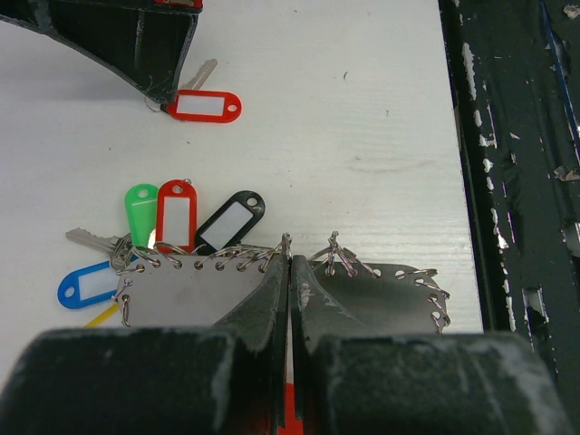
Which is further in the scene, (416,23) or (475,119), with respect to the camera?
(416,23)

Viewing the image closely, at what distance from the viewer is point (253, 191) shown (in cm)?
21.3

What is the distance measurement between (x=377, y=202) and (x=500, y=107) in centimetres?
10.8

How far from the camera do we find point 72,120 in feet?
0.755

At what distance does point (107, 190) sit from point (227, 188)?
7.4cm

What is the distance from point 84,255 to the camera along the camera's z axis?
20.2 cm

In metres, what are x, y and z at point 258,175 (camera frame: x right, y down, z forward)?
(-0.023, -0.025, 0.217)

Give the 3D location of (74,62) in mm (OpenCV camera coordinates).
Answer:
(-155, -108, 245)

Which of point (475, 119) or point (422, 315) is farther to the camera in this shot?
point (475, 119)

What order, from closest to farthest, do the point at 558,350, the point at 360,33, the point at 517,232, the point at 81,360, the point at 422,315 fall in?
the point at 81,360 < the point at 422,315 < the point at 558,350 < the point at 517,232 < the point at 360,33

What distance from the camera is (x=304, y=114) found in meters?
0.231

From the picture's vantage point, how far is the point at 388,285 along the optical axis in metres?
0.153

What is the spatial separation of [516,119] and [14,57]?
344 mm

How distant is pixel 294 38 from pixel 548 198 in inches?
7.74

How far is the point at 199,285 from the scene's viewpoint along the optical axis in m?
0.163

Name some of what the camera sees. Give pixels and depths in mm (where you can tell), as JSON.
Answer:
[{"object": "keyring", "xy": [177, 217]}, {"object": "red tag", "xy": [207, 106], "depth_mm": 232}]

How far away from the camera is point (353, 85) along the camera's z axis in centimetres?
23.8

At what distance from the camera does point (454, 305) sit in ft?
0.634
